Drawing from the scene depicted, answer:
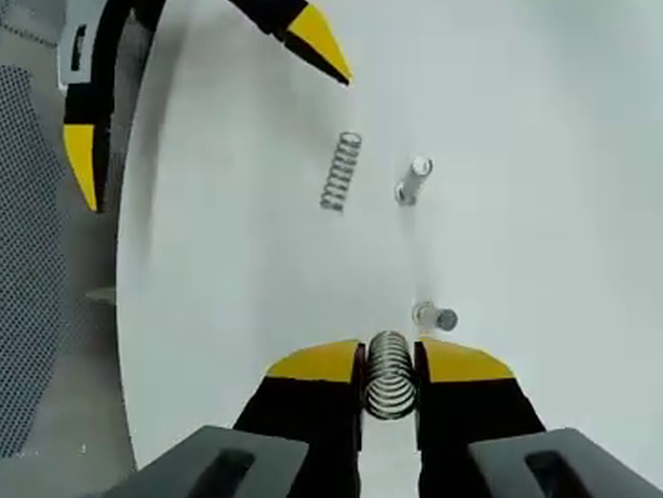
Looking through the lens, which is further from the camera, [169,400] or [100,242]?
[100,242]

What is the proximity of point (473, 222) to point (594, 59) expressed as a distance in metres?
0.206

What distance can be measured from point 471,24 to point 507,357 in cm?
26.2

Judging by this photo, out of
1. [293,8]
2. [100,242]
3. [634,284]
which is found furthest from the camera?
[100,242]

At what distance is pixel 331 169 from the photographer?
0.253 m

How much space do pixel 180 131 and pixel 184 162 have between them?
1.02 inches

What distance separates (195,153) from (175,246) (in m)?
0.068

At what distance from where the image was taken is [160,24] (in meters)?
0.282

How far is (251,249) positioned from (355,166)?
88 mm

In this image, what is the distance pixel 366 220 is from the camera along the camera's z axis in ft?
0.811

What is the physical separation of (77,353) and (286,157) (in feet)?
0.798

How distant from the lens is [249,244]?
0.817 feet

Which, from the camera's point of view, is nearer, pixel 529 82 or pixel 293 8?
pixel 293 8

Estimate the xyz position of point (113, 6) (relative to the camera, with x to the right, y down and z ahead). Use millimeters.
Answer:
(-121, -118, 149)

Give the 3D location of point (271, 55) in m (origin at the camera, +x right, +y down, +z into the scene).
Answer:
(-0.050, -0.147, 0.269)

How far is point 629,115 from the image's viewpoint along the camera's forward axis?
0.246m

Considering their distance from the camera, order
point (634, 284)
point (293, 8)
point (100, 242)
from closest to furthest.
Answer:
point (293, 8) → point (634, 284) → point (100, 242)

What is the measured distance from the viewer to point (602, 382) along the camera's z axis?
0.220 m

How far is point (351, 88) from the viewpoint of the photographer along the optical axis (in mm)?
261

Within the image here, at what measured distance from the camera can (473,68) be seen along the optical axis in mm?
259

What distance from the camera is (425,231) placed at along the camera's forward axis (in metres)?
0.244

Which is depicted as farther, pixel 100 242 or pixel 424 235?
pixel 100 242

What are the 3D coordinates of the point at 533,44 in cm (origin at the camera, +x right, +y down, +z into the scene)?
(17.0, -16.9, 26.0)
